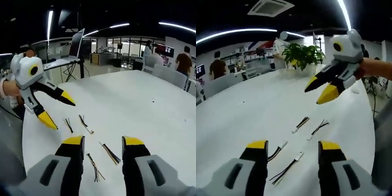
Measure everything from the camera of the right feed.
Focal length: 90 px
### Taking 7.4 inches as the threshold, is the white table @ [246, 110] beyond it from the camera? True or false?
true

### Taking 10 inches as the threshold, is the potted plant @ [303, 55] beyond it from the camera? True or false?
true

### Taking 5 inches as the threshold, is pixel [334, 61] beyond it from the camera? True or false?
true

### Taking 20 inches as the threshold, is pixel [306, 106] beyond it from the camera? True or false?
false

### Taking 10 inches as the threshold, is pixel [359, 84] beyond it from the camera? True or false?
true

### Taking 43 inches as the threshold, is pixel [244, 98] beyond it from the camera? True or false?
false

